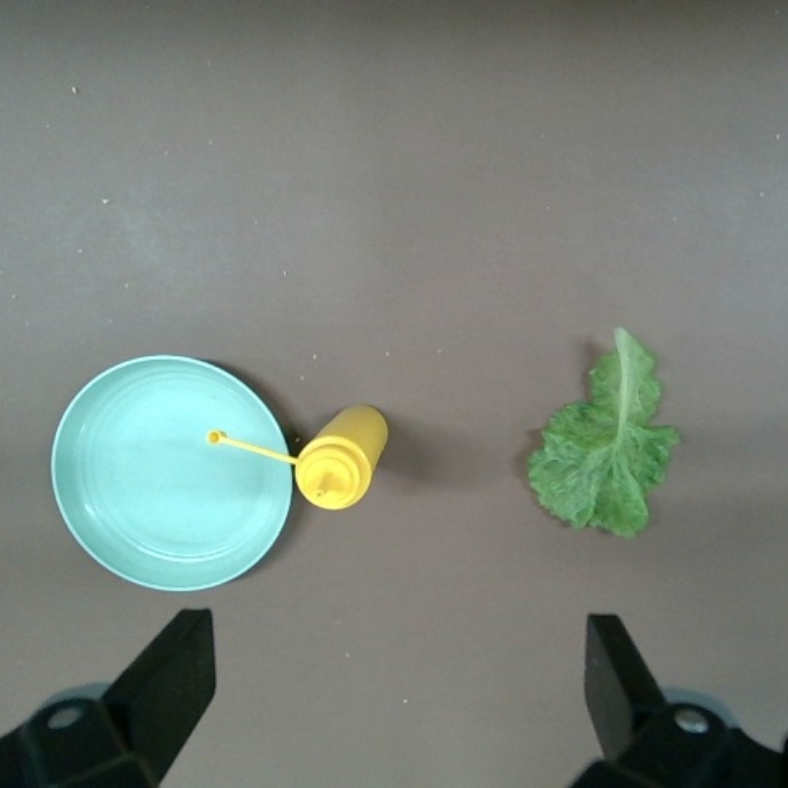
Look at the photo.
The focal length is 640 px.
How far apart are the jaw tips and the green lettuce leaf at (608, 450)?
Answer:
I estimate 38.0 centimeters.
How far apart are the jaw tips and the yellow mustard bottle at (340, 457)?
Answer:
I estimate 23.3 centimeters.
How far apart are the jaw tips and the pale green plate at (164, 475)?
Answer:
I estimate 43.9 centimeters.
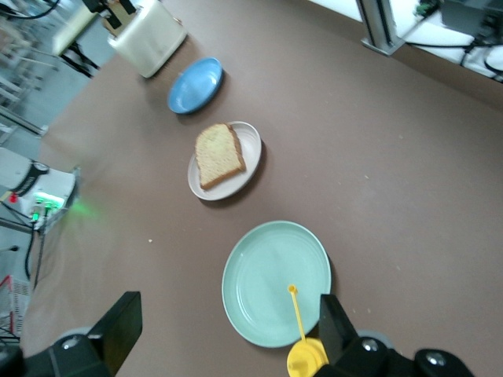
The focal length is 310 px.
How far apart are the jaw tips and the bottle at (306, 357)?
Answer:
I estimate 17.6 centimeters.
